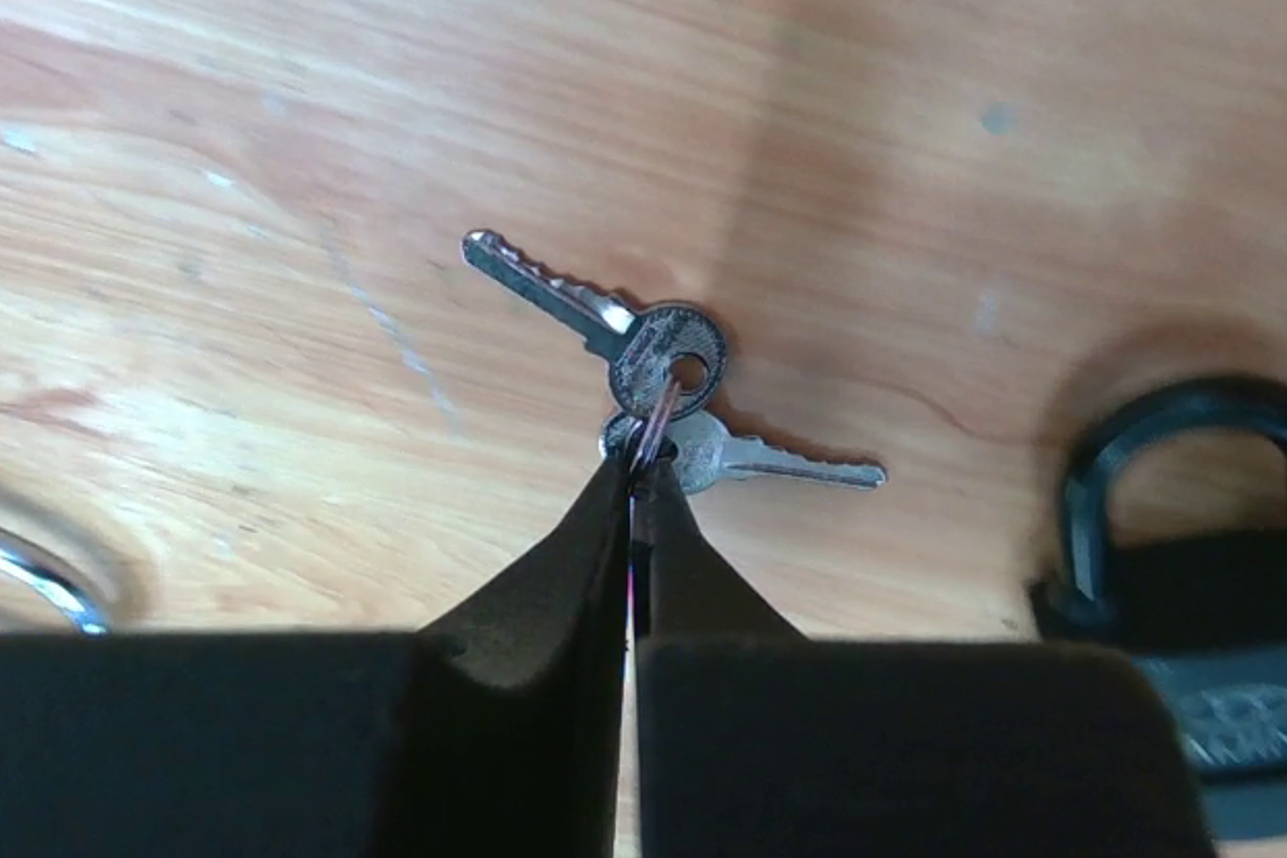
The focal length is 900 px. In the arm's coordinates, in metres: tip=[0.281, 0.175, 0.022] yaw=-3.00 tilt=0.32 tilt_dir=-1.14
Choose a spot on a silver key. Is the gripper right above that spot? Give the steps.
Silver key: pixel (649, 336)
Going straight down, the gripper lands at: (644, 459)
Error right in the picture ~ 0.002 m
Error up in the picture ~ 0.026 m
Picture right, in the arm's axes = (cos(yaw), sin(yaw)) = (cos(-3.00), sin(-3.00)) = (-0.990, -0.141)
Picture up, in the arm's axes = (-sin(yaw), cos(yaw)) = (0.141, -0.990)
Move = error right * picture right + error up * picture up = 0.002 * (-0.990, -0.141) + 0.026 * (0.141, -0.990) = (0.002, -0.026) m
Goal = tip + move = (0.281, 0.175) + (0.002, -0.026) = (0.283, 0.149) m
Distance to move = sqrt(0.002**2 + (-0.026)**2) = 0.026 m
Lined up (within 0.02 m)? 0.026 >= 0.02, so no
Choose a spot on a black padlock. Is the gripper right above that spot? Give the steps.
Black padlock: pixel (1254, 616)
Going straight down, the gripper lands at: (644, 459)
Error right in the picture ~ 0.097 m
Error up in the picture ~ -0.011 m
Picture right, in the arm's axes = (cos(yaw), sin(yaw)) = (cos(-3.00), sin(-3.00)) = (-0.990, -0.141)
Picture up, in the arm's axes = (-sin(yaw), cos(yaw)) = (0.141, -0.990)
Move = error right * picture right + error up * picture up = 0.097 * (-0.990, -0.141) + (-0.011) * (0.141, -0.990) = (-0.098, -0.003) m
Goal = tip + move = (0.281, 0.175) + (-0.098, -0.003) = (0.183, 0.172) m
Distance to move = sqrt((-0.098)**2 + (-0.003)**2) = 0.098 m
Lined up (within 0.02 m)? 0.098 >= 0.02, so no
